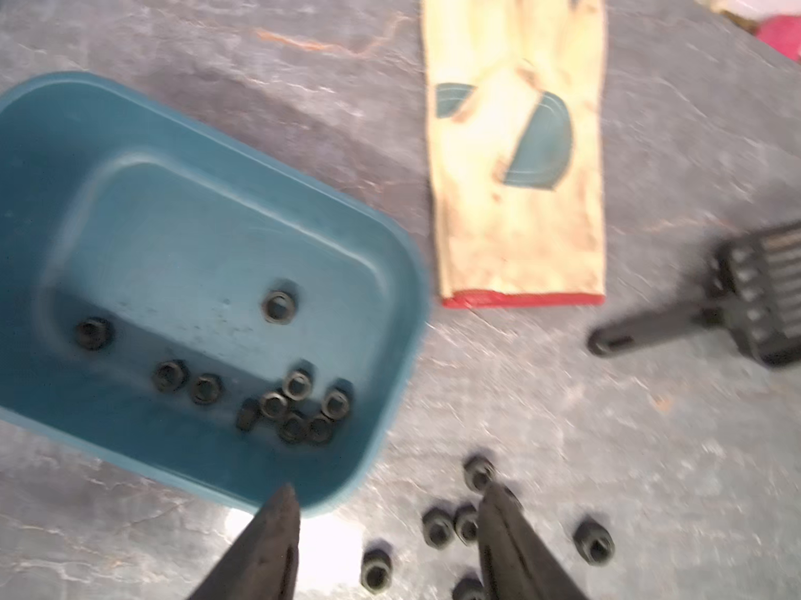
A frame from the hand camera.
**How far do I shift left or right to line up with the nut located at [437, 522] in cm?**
Right 3.7 cm.

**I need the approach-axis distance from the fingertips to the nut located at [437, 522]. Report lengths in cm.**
About 9.8 cm.

